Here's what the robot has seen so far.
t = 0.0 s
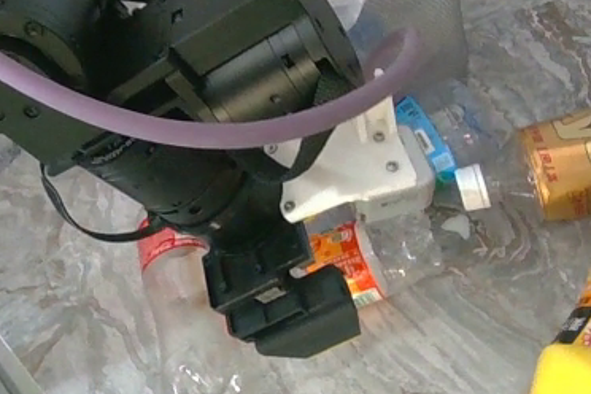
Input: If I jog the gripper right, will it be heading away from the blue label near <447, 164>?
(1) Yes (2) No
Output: 2
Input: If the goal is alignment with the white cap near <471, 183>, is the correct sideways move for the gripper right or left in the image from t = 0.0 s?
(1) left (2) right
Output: 2
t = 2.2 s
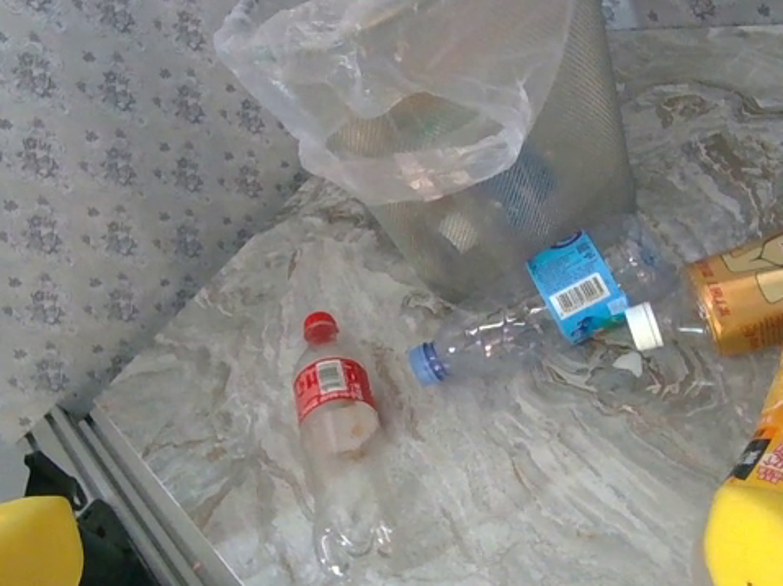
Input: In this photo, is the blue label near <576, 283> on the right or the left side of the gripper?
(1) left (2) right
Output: 2
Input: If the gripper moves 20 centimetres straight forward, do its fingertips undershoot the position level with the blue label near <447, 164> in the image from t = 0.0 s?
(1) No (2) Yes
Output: 2
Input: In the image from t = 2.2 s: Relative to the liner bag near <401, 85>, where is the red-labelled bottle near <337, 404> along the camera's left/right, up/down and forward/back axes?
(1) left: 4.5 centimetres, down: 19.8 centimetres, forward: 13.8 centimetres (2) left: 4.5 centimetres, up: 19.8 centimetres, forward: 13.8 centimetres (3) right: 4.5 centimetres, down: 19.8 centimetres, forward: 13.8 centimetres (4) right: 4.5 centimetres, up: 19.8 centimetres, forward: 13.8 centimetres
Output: 1
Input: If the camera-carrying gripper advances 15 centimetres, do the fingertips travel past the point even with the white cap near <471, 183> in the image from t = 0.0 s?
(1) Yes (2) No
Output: 2
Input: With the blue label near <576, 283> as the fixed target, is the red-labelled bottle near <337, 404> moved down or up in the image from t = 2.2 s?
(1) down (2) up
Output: 2
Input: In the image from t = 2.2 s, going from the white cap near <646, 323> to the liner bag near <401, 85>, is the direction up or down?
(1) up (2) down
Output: 1
